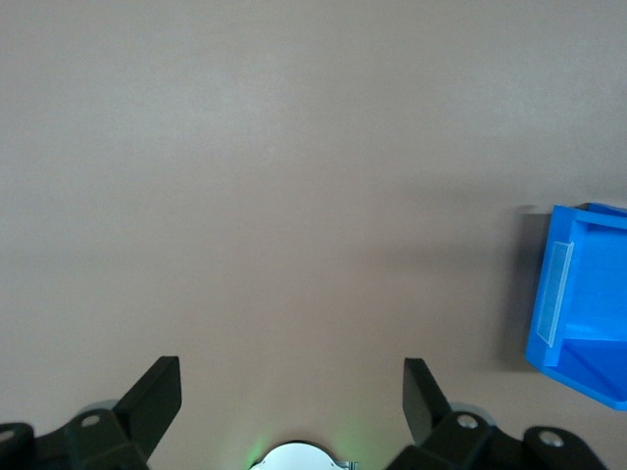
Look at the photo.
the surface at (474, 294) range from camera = 60.1 cm
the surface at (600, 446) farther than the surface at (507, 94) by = 12.1 cm
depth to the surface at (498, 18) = 50.6 cm
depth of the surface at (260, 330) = 64.1 cm
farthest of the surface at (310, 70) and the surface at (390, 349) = the surface at (390, 349)
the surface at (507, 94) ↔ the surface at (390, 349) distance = 42.6 cm
